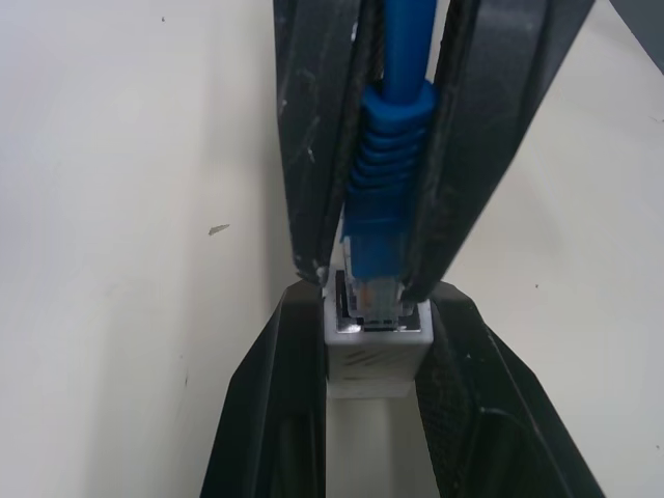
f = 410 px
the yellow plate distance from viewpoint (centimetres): Not in the image
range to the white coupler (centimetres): 7.4
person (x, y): Person not found
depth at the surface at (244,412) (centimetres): 6.1
